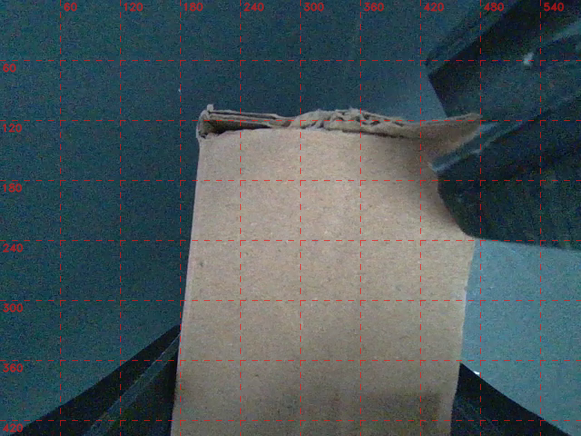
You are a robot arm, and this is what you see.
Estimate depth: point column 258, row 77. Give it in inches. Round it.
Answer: around 6 inches
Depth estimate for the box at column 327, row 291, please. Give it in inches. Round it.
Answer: around 3 inches
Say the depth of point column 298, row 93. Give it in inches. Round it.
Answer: around 6 inches
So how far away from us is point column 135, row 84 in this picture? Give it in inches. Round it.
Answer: around 6 inches
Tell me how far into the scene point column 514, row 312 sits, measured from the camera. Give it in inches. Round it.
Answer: around 7 inches
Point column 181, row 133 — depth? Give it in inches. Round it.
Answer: around 6 inches
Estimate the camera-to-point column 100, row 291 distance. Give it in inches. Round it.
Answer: around 6 inches
